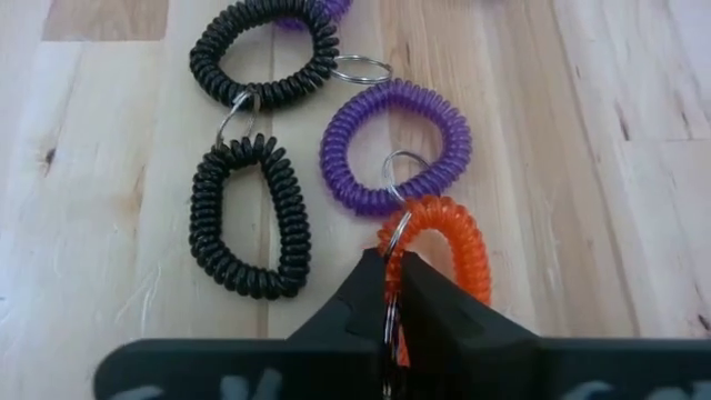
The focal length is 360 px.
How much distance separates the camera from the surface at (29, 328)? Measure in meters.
~0.11 meters
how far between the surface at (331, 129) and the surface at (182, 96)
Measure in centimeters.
~6 centimeters
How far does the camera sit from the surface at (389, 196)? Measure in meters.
~0.12 meters
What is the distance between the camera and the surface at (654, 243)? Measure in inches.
~5 inches
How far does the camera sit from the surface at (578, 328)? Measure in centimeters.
~12 centimeters
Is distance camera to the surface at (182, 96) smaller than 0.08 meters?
No
